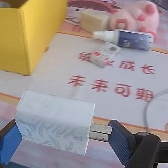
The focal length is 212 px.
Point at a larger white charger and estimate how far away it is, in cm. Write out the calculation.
Position in the image: (55, 126)
Endpoints: (15, 113), (90, 129)
Size in pixels = √((90 − 15)² + (129 − 113)²) = 77 px
Actual size ≈ 4.6 cm
Distance from the camera = focal length × actual size / size in pixels = 212 × 4.6 / 77 = 12.7 cm
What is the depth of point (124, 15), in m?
0.394
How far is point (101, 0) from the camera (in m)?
0.567
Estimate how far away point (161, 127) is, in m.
0.264
